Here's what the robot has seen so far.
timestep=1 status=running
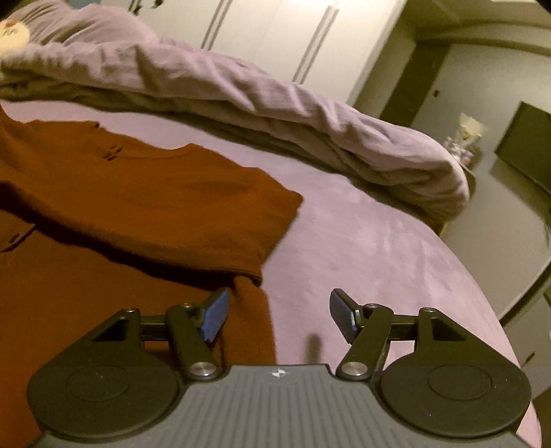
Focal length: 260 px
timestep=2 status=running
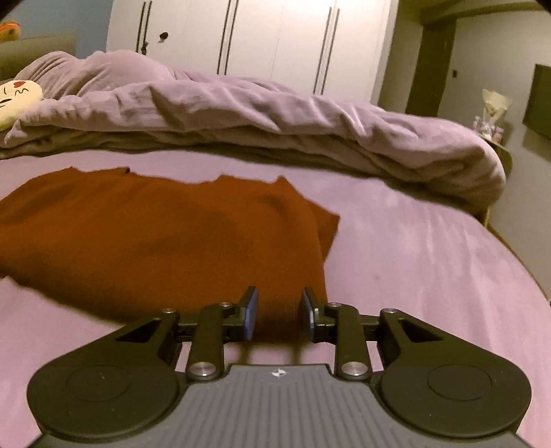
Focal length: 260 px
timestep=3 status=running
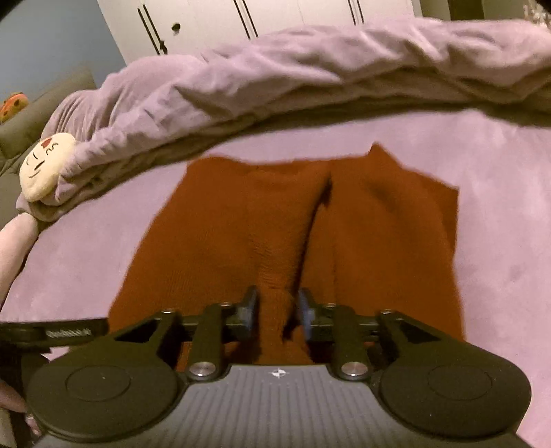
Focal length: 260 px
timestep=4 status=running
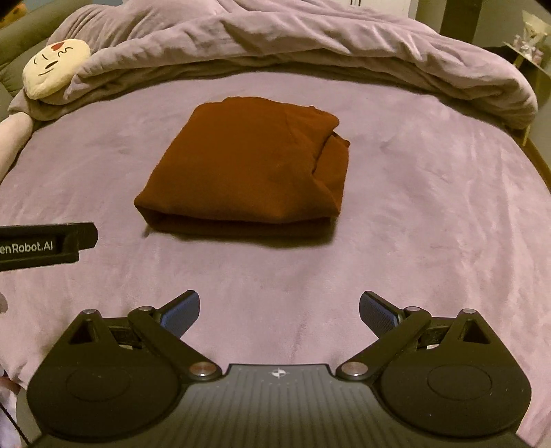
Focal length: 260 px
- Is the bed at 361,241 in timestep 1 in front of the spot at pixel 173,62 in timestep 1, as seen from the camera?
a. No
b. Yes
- b
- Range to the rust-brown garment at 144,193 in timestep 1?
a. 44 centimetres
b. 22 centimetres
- b
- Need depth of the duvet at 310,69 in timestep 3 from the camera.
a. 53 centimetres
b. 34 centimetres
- b
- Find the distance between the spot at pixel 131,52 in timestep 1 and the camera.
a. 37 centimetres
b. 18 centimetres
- a
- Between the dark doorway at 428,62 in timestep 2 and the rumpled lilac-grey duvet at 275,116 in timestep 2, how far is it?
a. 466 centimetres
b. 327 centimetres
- b
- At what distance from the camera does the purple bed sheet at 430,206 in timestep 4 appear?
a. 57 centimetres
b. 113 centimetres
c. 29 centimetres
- c
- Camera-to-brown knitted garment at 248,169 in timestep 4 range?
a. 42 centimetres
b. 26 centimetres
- b
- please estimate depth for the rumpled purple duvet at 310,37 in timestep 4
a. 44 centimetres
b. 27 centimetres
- a
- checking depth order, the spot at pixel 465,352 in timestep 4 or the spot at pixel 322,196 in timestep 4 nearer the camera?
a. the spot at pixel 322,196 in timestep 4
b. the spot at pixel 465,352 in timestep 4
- b
